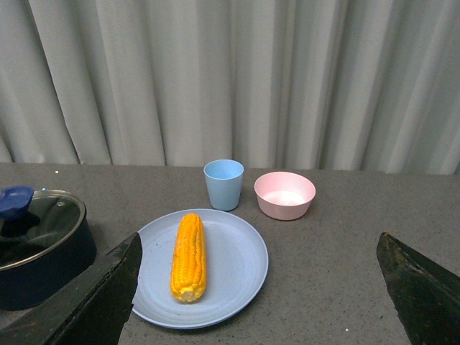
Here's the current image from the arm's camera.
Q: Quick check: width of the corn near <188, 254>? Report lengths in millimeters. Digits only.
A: 47
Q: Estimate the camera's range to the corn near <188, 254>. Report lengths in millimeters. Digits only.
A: 406
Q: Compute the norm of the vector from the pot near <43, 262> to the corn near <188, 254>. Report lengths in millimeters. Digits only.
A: 187
